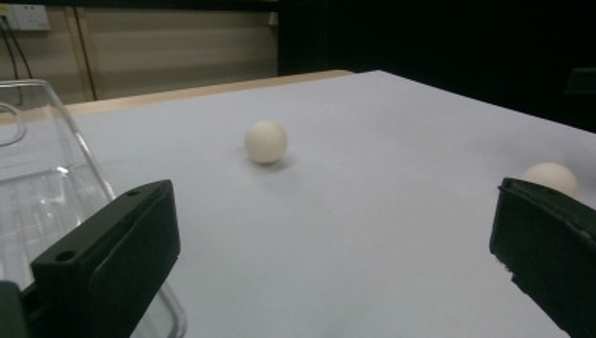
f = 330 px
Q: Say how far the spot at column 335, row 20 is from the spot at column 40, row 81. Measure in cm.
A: About 125.5 cm apart.
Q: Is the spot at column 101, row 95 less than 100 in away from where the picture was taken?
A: Yes
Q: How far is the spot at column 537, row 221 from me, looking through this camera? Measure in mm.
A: About 67 mm from the camera.
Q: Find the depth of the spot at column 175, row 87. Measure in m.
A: 1.536 m.
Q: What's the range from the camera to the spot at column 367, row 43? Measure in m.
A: The depth is 1.214 m.
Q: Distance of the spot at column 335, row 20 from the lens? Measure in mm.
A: The depth is 1326 mm.
